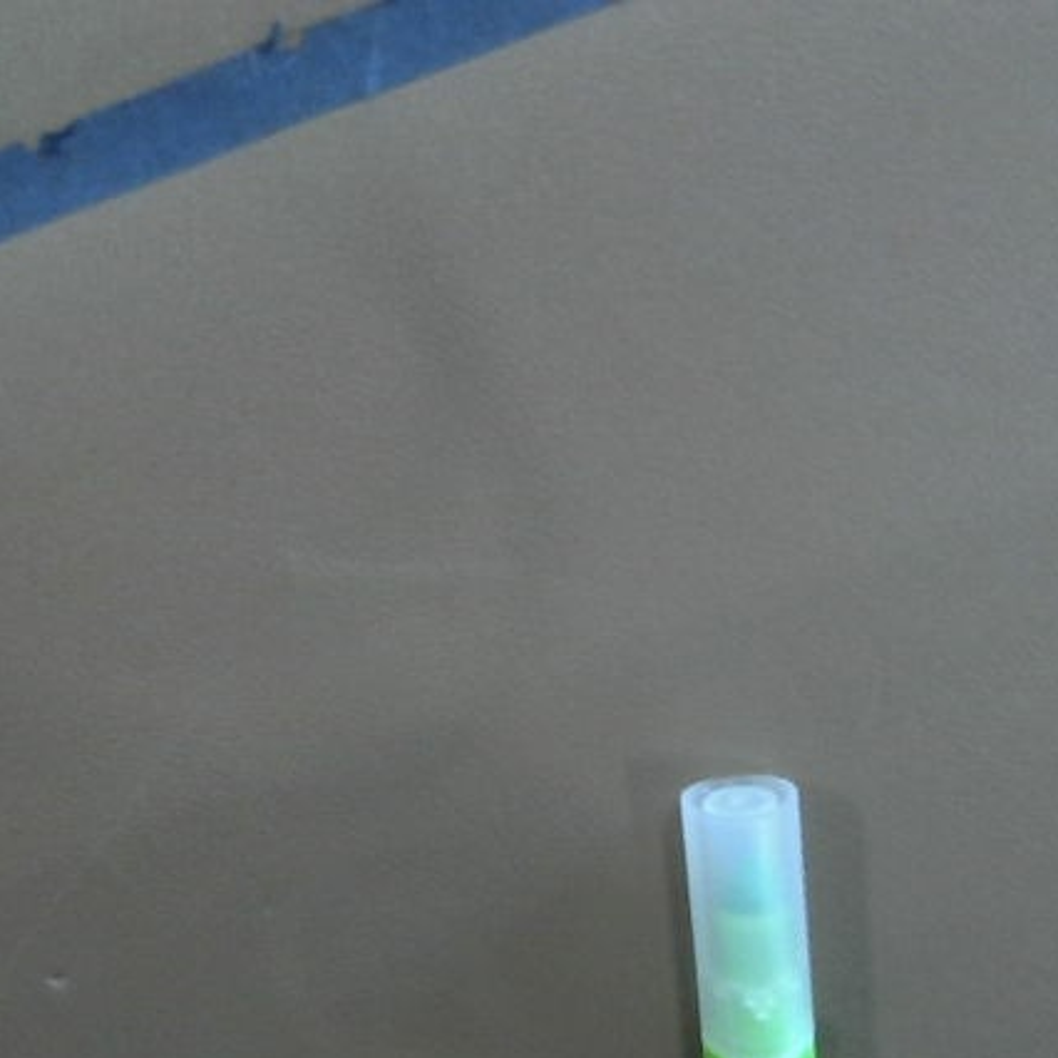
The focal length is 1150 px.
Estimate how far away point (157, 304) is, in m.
0.147
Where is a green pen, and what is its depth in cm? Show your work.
Position in the image: (741, 820)
Opposite edges: (698, 990), (809, 981)
Size in the image = sqrt((809 - 698)^2 + (990 - 981)^2) = 111 px
True size ≈ 1.5 cm
Depth = focal length * true size / size in the image = 1150 * 1.5 / 111 = 15.5 cm
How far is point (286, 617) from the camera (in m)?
0.155
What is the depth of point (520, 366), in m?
0.150
